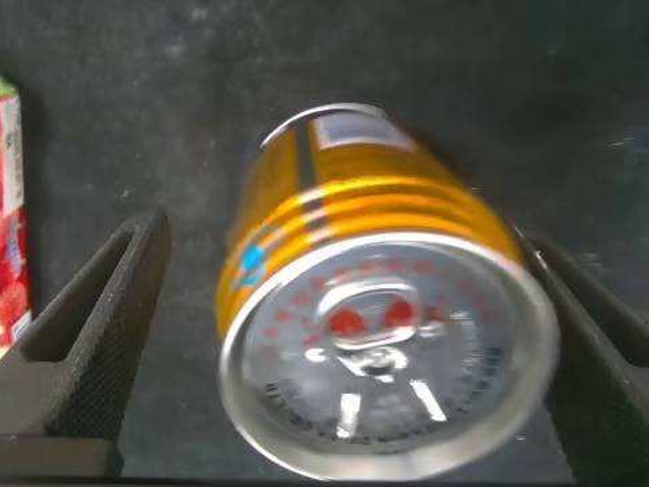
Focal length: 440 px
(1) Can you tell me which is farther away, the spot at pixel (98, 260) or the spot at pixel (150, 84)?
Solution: the spot at pixel (150, 84)
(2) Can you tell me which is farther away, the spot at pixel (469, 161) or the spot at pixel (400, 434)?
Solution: the spot at pixel (469, 161)
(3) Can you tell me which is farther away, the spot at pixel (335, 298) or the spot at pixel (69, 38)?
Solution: the spot at pixel (69, 38)
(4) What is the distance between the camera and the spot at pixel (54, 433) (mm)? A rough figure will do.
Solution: about 65 mm
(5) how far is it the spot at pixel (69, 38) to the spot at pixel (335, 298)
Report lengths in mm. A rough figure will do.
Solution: about 116 mm
